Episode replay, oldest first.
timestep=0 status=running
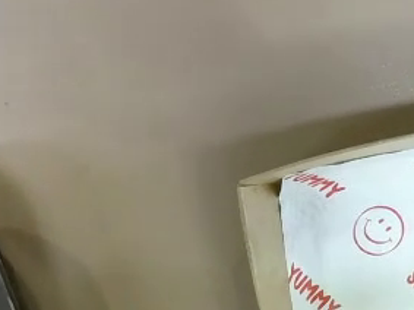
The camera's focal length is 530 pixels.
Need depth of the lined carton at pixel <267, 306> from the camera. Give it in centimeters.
16.5 centimetres
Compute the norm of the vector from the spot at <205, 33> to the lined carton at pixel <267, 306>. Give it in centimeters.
9.2 centimetres
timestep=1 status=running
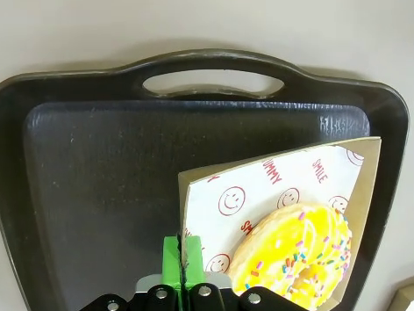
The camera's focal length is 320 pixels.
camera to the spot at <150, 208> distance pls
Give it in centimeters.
22.2 centimetres
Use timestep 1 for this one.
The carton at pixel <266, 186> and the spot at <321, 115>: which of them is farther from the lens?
the spot at <321, 115>
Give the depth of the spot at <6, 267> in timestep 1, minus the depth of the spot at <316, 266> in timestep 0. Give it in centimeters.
4.1 centimetres
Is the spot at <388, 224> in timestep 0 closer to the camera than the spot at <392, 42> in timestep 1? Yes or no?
yes
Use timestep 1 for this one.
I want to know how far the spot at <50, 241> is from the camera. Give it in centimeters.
21.7 centimetres
